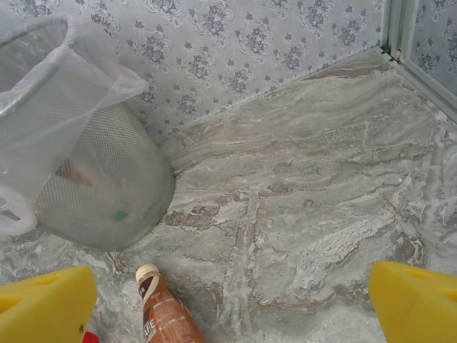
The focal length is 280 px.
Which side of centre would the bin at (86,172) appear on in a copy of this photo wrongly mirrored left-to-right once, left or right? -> right
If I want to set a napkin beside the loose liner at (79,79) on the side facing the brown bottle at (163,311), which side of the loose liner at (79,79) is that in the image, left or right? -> right
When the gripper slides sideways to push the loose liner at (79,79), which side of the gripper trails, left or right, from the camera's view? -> right
